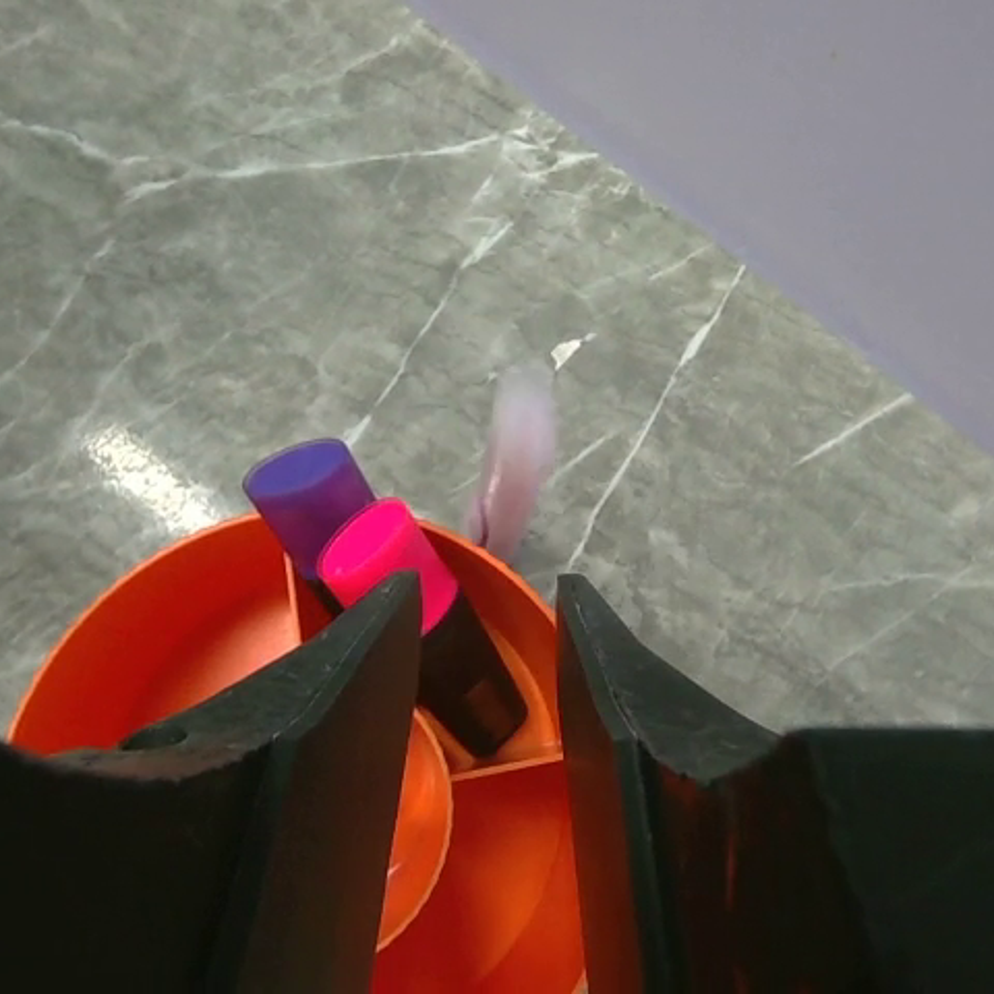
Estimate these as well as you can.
> If this camera image were flipped horizontally once, which side of the magenta marker at <466, 688> would the purple marker at <305, 487> be on: left or right?
right
> From the camera's view, which way would the purple marker at <305, 487> have to be slid to move it away from the gripper, left or right?
left
